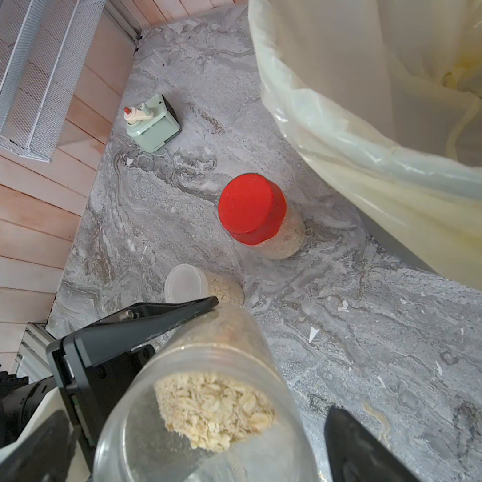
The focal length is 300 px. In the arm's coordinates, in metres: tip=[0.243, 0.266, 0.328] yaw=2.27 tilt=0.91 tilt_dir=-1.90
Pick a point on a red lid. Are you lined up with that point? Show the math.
Red lid: pixel (251, 209)
Spot straight below the gripper: (351, 371)
Gap right in the picture ≈ -0.059 m
Gap up in the picture ≈ 0.154 m
Picture right, in the arm's axes = (cos(yaw), sin(yaw)) = (cos(2.27), sin(2.27)) = (-0.644, 0.765)
Picture up, in the arm's axes = (-sin(yaw), cos(yaw)) = (-0.765, -0.644)
Move = gap right · picture right + gap up · picture up = -0.059 · (-0.644, 0.765) + 0.154 · (-0.765, -0.644) = (-0.080, -0.144) m
Target = tip + move = (0.243, 0.266) + (-0.080, -0.144) = (0.163, 0.122) m
Length of the move = √((-0.080)² + (-0.144)²) = 0.165 m
Lined up (within 0.02 m)? 0.165 ≥ 0.02, so no
